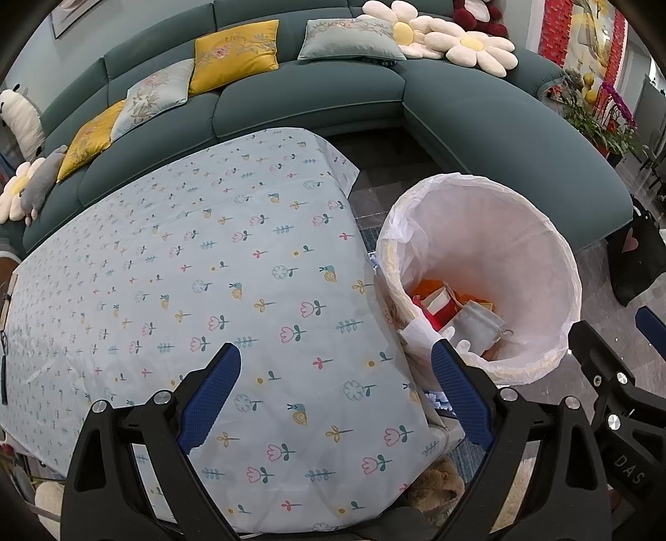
> please estimate depth for the low table near x=175, y=266
Give it in millimetres.
274mm.
> How far away does the spot at pixel x=408, y=183 sit from the point where this was shot? Give it in millimetres.
954mm.
> Compared with the spot at pixel x=134, y=322, is the spot at pixel x=485, y=265 farther from the camera? True or false?
True.
> Work out how far the spot at pixel x=505, y=191 is from the camera's viewpoint. Give it in millimetres.
269mm.
> Which lies at a shorter distance from the camera: the spot at pixel x=464, y=120 or the spot at pixel x=440, y=295?
The spot at pixel x=440, y=295.
> Camera-to-spot at pixel x=450, y=100 range? Give it in millimetres.
586mm.
